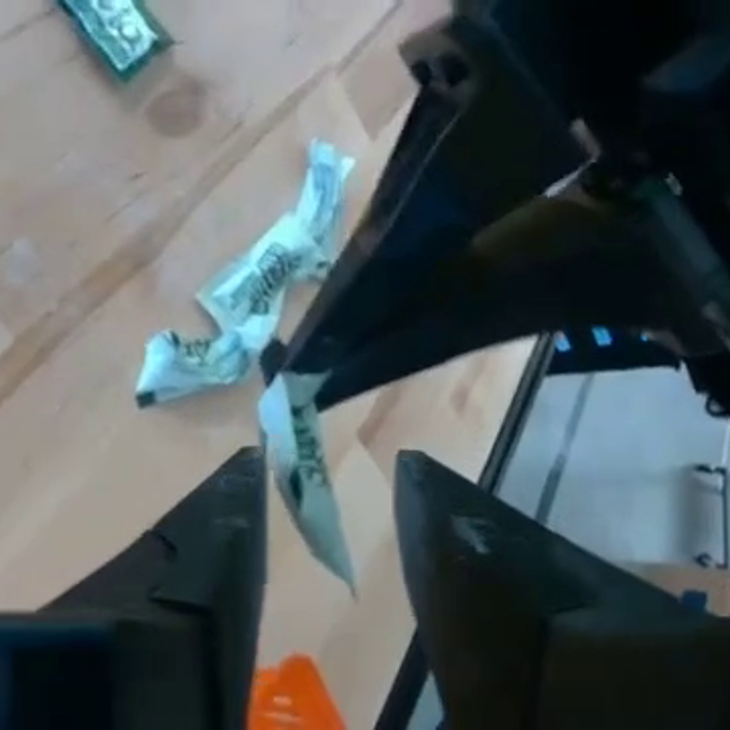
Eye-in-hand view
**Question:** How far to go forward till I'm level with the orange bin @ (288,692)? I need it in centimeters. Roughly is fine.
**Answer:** Close to 5 cm.

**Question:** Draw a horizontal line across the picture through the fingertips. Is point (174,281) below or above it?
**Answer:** Point (174,281) appears above the fingertips in the picture.

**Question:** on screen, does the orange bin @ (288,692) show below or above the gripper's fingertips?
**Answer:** In the photo, the orange bin @ (288,692) is below the gripper's fingertips.

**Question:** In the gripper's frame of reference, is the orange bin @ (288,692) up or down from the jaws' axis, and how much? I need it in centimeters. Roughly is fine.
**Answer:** Go 9 cm down.

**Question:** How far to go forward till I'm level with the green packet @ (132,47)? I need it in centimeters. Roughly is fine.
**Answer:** Close to 15 cm.

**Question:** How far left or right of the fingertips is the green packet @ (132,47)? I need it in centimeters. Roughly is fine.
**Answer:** Something like 6 cm left.

